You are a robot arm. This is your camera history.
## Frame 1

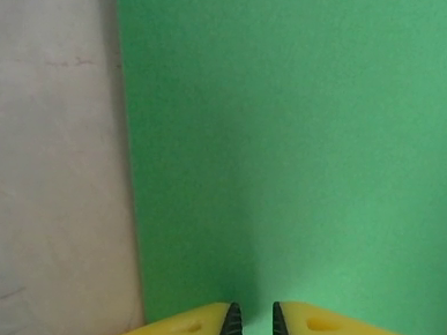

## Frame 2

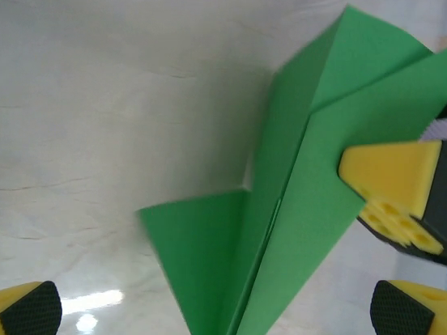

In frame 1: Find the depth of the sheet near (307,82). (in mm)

The depth is 84 millimeters.

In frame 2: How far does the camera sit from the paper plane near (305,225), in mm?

That's 151 millimeters.

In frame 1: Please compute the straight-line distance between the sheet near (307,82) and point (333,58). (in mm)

Somewhere around 7 millimeters.

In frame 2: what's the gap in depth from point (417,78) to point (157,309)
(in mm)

33 millimeters, approximately.

